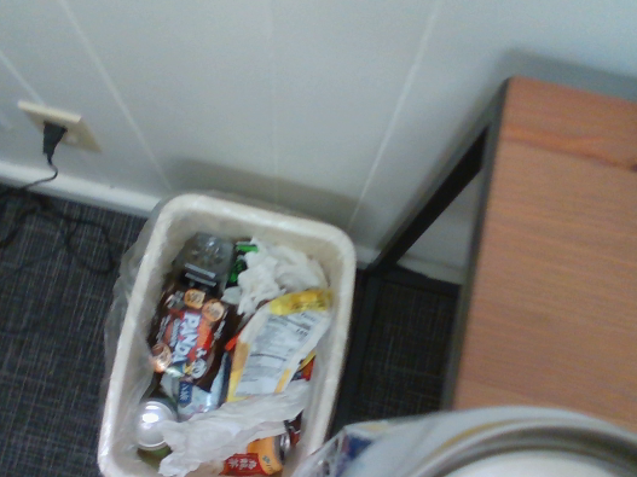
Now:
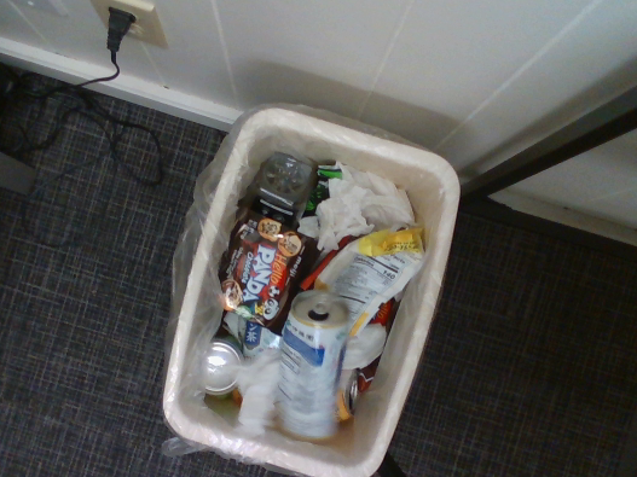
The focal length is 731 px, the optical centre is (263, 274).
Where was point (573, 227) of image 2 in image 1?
hidden
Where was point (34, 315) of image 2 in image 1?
out of view
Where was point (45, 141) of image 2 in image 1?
[4, 240]
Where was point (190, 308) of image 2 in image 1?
[120, 369]
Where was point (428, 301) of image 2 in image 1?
[332, 352]
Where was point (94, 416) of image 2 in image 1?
out of view
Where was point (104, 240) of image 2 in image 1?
[60, 325]
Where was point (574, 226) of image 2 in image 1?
hidden
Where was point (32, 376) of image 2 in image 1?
out of view
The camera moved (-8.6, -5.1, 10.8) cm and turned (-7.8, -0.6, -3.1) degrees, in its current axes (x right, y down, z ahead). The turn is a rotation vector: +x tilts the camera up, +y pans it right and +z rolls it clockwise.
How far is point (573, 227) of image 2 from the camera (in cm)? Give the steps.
In image 1: hidden, so can't triangulate
Estimated depth: about 116.4 cm
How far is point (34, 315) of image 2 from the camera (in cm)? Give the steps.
In image 1: out of view, so can't triangulate
Estimated depth: about 117.8 cm
